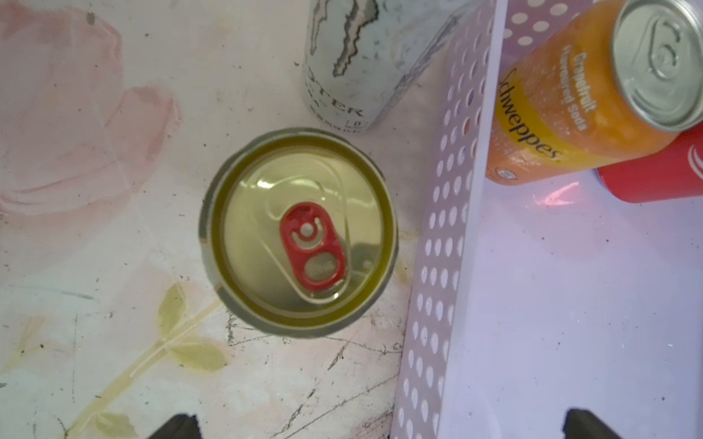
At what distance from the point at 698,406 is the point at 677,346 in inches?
1.75

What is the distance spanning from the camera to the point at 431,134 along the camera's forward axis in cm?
24.6

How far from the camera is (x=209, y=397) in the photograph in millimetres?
212

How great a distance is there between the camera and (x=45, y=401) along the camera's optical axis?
0.657ft

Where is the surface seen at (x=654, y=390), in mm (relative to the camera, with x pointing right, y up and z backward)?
(221, -117, -259)

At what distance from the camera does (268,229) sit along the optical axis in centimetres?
11.2

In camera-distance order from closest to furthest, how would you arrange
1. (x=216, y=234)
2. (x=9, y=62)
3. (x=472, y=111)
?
(x=216, y=234)
(x=472, y=111)
(x=9, y=62)

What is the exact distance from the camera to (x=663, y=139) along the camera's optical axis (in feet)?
0.47

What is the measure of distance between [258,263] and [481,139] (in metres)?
0.10

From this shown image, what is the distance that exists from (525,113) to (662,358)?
22.1cm

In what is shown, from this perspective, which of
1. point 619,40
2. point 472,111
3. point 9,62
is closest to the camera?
point 619,40

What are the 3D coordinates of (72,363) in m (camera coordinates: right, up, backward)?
(-0.139, -0.068, -0.203)

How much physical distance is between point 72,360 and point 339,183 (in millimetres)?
179

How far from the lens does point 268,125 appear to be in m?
0.23

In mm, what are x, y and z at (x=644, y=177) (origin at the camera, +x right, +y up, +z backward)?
(187, 25, -227)

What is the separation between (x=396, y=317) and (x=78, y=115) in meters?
0.20

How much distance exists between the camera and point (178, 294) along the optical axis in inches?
8.40

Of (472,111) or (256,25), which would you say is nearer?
(472,111)

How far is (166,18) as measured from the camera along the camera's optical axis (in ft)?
0.73

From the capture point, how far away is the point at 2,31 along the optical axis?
0.684 feet

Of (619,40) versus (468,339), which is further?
(468,339)

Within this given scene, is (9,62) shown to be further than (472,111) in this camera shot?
Yes
